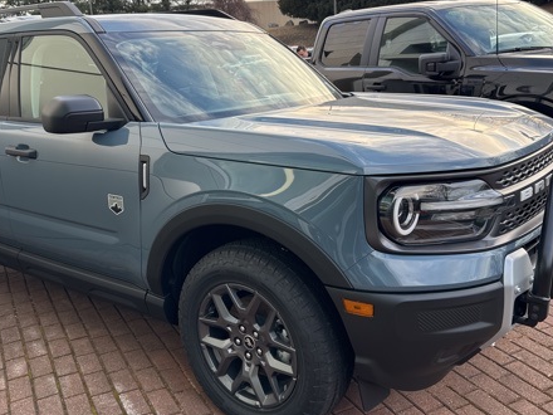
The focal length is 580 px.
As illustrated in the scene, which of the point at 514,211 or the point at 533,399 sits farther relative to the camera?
the point at 533,399

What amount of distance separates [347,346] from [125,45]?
6.00 ft

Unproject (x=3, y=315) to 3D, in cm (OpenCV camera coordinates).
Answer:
(-181, 71, 379)

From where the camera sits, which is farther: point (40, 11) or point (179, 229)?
point (40, 11)

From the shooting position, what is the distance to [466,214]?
2.07m

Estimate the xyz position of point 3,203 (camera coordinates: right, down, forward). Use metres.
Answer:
(-1.63, -0.03, 3.38)

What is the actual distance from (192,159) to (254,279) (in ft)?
1.89

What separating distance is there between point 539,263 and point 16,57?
9.81 ft

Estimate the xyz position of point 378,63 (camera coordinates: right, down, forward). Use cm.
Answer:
(106, -149, 596)

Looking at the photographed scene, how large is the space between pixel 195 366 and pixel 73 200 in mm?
1042

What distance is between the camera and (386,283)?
2.00 m

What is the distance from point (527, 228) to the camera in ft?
7.55

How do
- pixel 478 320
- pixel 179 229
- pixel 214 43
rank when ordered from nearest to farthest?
1. pixel 478 320
2. pixel 179 229
3. pixel 214 43

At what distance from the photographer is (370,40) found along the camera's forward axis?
6.04m

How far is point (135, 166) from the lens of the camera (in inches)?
103

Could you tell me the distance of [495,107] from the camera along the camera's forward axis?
3.02m

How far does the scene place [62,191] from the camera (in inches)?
117

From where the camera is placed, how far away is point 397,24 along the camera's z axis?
581 centimetres

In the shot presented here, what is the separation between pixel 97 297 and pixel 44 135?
0.91 metres

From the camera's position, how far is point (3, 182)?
3329mm

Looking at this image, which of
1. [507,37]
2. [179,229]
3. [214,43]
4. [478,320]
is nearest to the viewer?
[478,320]

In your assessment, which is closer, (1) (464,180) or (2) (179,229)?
(1) (464,180)

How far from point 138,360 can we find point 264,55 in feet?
6.23
